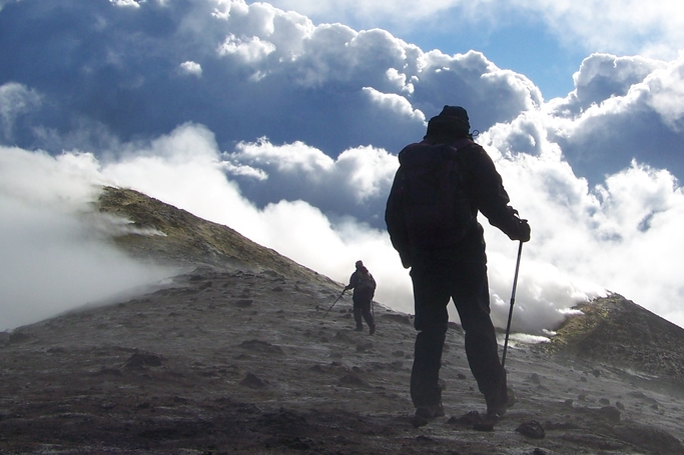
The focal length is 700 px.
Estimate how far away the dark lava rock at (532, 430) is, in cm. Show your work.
Edges: (516, 428), (545, 434)
Real size: about 24.0 cm
Size in the image = sqrt((545 - 516)^2 + (434 - 428)^2) = 30 px
Depth = focal length * real size / size in the image = 700 * 24.0 / 30 = 560.0 cm
